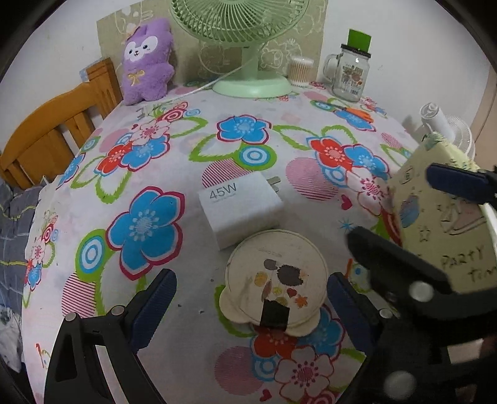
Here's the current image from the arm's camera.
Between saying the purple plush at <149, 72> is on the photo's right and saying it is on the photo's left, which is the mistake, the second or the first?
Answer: the first
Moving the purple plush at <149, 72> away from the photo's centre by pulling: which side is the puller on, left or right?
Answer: left
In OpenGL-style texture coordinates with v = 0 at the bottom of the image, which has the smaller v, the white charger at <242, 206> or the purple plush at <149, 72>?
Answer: the white charger
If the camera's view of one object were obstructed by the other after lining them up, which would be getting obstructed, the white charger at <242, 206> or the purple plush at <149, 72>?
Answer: the purple plush
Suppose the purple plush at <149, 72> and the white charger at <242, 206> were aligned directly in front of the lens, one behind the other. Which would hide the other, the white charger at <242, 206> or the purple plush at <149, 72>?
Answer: the white charger
